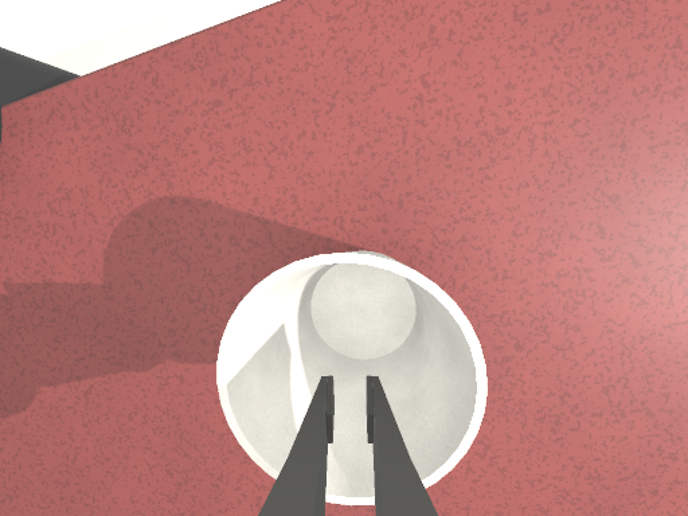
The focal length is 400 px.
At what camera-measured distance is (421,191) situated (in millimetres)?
192

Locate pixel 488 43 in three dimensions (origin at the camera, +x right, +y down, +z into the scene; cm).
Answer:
(6.4, -9.5, 17.8)

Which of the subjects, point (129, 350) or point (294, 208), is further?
point (129, 350)

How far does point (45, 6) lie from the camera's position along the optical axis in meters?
1.091

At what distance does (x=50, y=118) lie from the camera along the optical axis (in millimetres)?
205

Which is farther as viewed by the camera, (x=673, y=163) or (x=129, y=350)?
(x=129, y=350)

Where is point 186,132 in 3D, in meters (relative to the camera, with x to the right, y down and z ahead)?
(-0.078, -0.062, 0.199)

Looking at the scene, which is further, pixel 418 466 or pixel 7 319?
pixel 7 319

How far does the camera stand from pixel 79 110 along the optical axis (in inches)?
7.98

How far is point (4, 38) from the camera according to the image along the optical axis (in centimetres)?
111.9

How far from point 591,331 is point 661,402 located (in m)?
0.051

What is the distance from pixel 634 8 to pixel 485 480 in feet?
0.768

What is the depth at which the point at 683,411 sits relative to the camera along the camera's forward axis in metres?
0.197

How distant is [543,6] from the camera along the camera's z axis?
0.567ft

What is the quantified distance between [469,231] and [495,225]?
0.012 metres

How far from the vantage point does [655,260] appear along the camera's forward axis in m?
0.186

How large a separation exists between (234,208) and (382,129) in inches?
3.27
